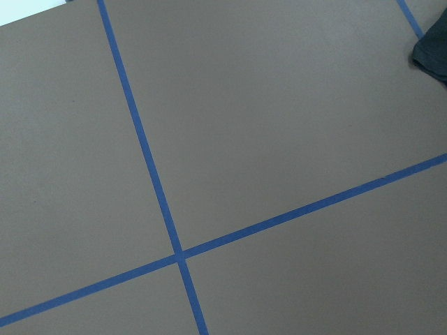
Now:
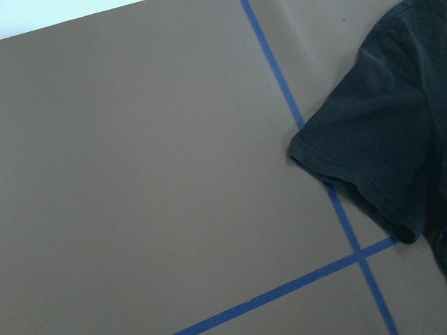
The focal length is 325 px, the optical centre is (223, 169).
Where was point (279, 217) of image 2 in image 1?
[404, 111]
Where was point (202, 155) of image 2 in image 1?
[333, 61]
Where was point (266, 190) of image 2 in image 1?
[391, 89]
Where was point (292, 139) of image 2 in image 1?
[414, 45]
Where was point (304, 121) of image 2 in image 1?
[423, 31]
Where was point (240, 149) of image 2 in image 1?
[366, 55]
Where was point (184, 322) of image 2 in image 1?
[326, 192]
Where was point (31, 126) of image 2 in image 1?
[189, 39]
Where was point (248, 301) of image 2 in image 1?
[380, 178]
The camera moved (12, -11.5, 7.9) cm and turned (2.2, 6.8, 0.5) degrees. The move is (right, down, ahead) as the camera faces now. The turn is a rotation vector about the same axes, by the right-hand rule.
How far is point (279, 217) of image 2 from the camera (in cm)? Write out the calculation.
In image 1: (404, 111)
Lens distortion: small
Corrected for the turn = (404, 111) rotated by (-2.2, -6.8, -0.5) degrees = (355, 125)
Shift in y = 125 - 217 = -92 px
Pixels from centre = 125 - 169 = -44 px
Depth = (focal length · move down - pixels from centre · move ahead) / shift = (325 · (-11.5) - (-44) · 7.9) / (-92) = (-3737.5 - (-347.6)) / (-92) = -3389.9 / (-92) = 36.8 cm
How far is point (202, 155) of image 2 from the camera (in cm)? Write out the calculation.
In image 1: (333, 61)
Lens distortion: small
Corrected for the turn = (333, 61) rotated by (-2.2, -6.8, -0.5) degrees = (290, 77)
Shift in x = 290 - 202 = 88 px
Pixels from centre = 290 - 223 = 67 px
Depth = (focal length · move right - pixels from centre · move ahead) / shift = (325 · 12 - 67 · 7.9) / 88 = (3900 - 529.3) / 88 = 3370.7 / 88 = 38.3 cm
